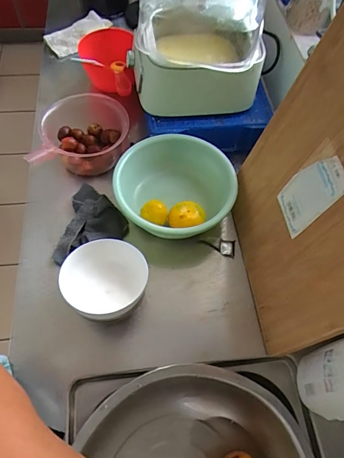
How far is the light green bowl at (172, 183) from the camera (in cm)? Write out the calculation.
Endpoints: (112, 186), (237, 186)
True span ≈ 24.6 cm
Apparent span = 237 − 112 = 125 px
Focal length ≈ 340 px
Depth = focal length × true span ÷ apparent span = 340 × 24.6 ÷ 125 = 66.9 cm
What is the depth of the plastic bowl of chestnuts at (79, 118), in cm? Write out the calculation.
Endpoints: (25, 158), (128, 114)
True span ≈ 23.3 cm
Apparent span = √((128 − 25)² + (158 − 114)²) = 112 px
Depth = focal length × true span ÷ apparent span = 340 × 23.3 ÷ 112 = 70.7 cm
